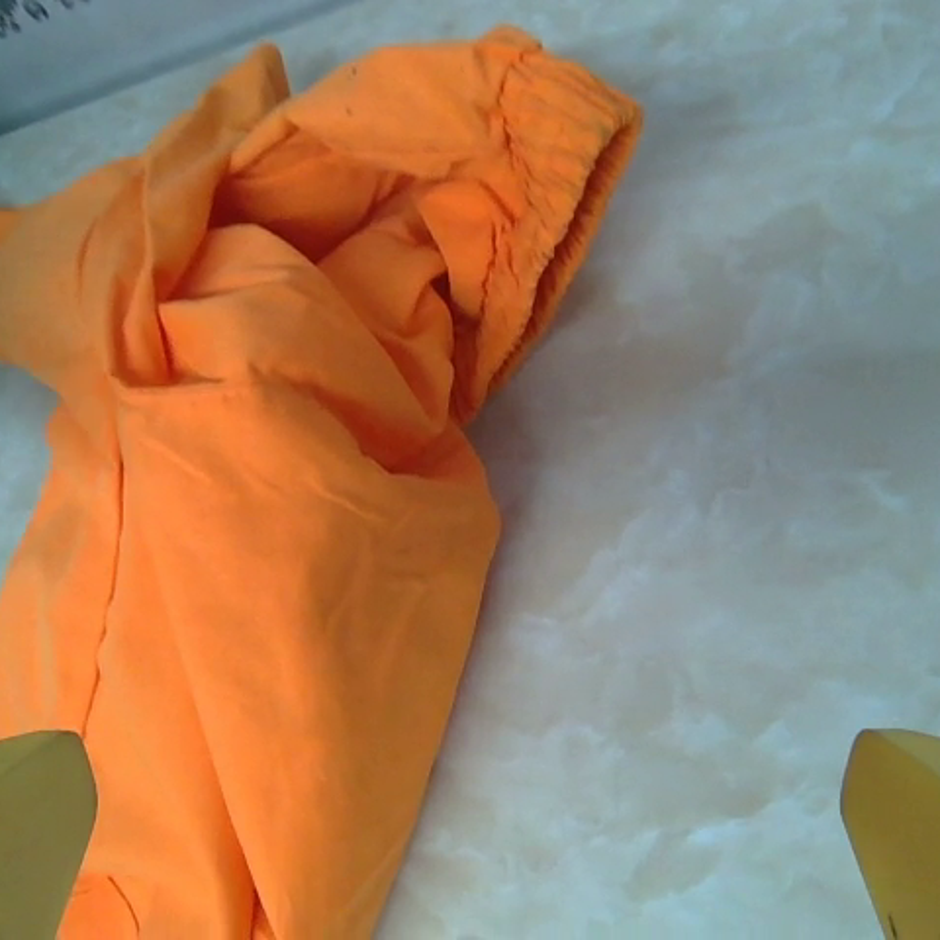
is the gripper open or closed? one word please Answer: open
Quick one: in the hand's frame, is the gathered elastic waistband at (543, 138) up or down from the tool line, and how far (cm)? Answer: 6.4 cm up
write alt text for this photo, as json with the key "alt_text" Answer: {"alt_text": "a crumpled orange garment with a gathered elastic edge on a pale marbled surface, with two yellowish gripper fingers at the bottom corners"}
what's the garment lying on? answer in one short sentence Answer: it's lying on a pale, marbled surface.
